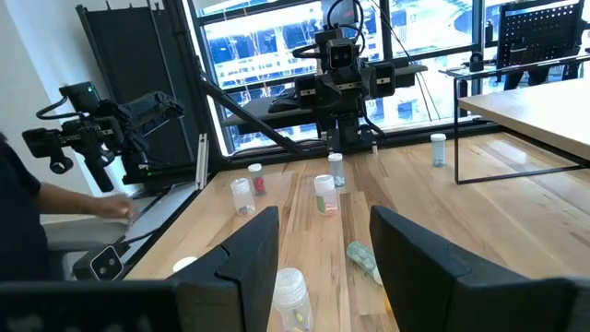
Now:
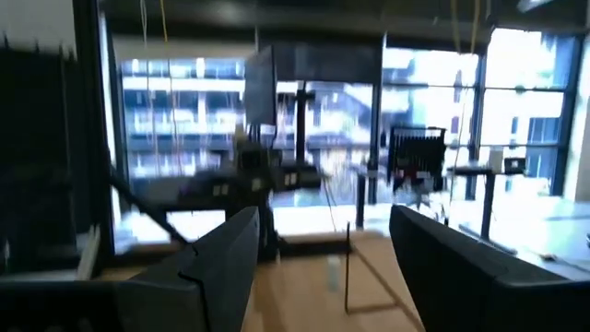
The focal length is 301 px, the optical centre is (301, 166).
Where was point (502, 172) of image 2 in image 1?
out of view
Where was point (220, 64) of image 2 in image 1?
out of view
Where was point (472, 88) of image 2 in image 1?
out of view
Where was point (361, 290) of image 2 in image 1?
[474, 165]
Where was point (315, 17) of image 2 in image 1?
out of view
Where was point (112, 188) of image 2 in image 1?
[209, 97]
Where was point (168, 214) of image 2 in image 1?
hidden
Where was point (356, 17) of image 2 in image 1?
out of view
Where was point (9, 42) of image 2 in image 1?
[110, 6]
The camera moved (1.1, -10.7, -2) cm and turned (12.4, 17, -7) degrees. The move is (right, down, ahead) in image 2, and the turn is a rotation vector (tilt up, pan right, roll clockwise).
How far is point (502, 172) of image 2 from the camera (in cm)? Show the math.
Same point in image 1: out of view, so can't triangulate
Estimated depth ≈ 271.3 cm
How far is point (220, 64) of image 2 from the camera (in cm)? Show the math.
Same point in image 1: out of view, so can't triangulate
Estimated depth ≈ 330.2 cm
